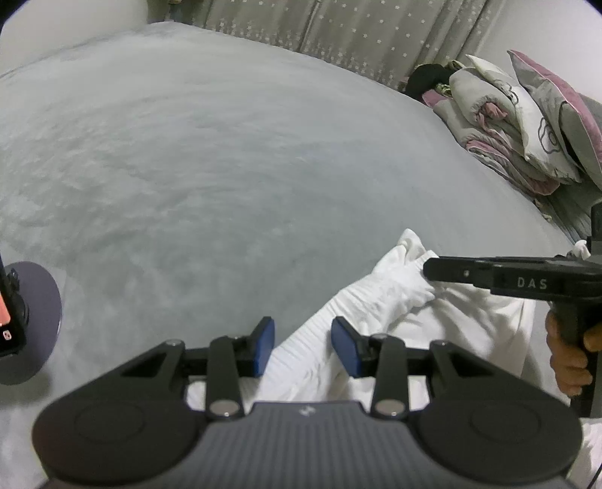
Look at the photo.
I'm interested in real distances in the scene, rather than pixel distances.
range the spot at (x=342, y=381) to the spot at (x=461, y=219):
334 millimetres.
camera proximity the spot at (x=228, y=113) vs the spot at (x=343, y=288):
The spot at (x=343, y=288).
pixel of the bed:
(x=226, y=169)
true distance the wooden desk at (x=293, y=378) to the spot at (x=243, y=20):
No wooden desk in view.
